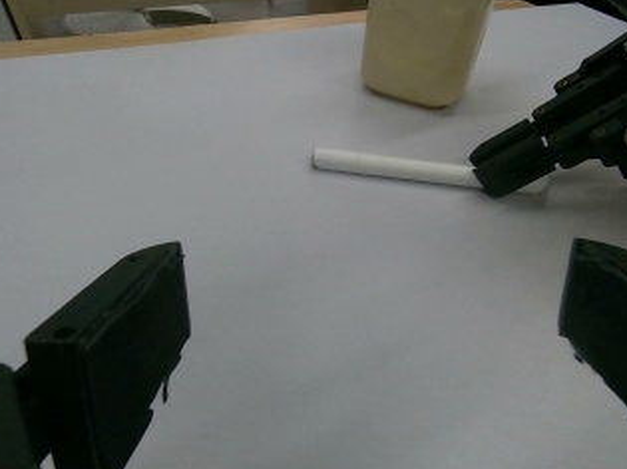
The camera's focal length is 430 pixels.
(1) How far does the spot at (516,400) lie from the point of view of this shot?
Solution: 6.7 in
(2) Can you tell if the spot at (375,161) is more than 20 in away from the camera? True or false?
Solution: false
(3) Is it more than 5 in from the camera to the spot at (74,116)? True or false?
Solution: true
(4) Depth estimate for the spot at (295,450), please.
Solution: 6.0 in
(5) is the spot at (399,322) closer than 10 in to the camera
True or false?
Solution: true
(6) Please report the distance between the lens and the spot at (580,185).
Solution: 11.0 in
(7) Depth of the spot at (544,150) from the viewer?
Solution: 9.3 in
